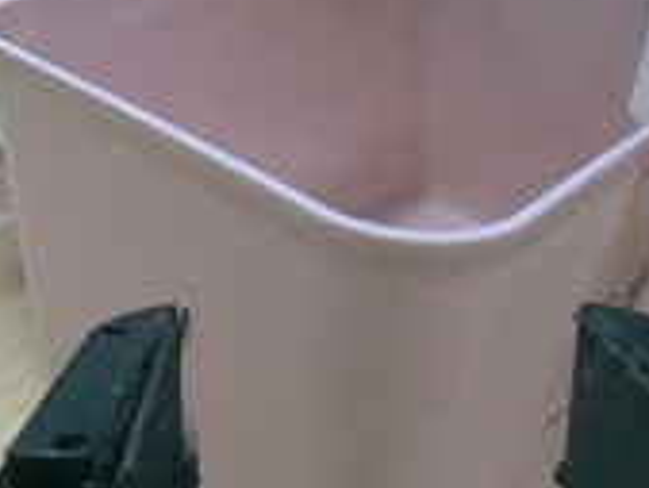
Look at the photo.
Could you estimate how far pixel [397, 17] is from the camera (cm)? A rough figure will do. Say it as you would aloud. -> Thirty-five centimetres.
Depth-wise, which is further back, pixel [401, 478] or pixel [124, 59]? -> Pixel [124, 59].
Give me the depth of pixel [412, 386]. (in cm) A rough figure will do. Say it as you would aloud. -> Sixteen centimetres.
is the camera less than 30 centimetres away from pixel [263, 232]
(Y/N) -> Y.
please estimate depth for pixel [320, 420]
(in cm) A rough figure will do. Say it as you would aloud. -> Seventeen centimetres.
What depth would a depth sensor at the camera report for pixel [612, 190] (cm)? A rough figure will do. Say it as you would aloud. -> Eighteen centimetres.
